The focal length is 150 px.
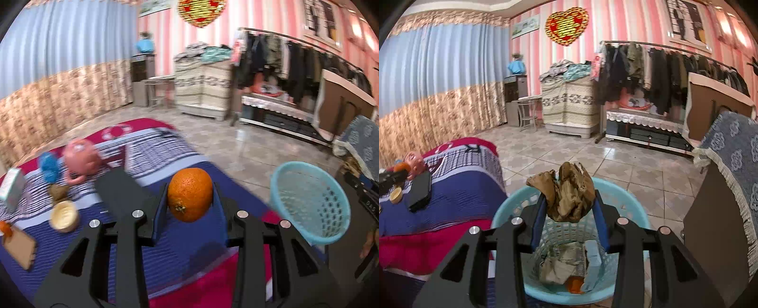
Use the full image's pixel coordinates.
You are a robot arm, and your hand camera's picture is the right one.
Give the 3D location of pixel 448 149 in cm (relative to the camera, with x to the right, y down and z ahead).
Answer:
(-44.2, -2.3, 40.2)

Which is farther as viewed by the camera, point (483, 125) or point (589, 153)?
point (483, 125)

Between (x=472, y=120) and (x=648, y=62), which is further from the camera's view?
(x=472, y=120)

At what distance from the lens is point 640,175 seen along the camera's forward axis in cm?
115.3

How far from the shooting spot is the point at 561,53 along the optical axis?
201.9 centimetres

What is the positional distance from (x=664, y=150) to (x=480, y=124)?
10.122 ft

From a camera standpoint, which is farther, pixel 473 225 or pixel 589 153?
pixel 589 153

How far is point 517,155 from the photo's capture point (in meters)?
1.55

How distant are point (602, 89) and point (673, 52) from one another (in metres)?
1.06

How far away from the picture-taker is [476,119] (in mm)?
2300

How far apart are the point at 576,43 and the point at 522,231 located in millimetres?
2549

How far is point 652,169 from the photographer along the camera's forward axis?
1229 millimetres

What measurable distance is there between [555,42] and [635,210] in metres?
2.71

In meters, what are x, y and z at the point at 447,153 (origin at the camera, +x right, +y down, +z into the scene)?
(-0.425, -0.006, 0.382)

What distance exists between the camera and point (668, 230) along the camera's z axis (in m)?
0.06

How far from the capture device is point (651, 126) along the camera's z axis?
153.5 cm

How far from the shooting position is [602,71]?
1.44 metres
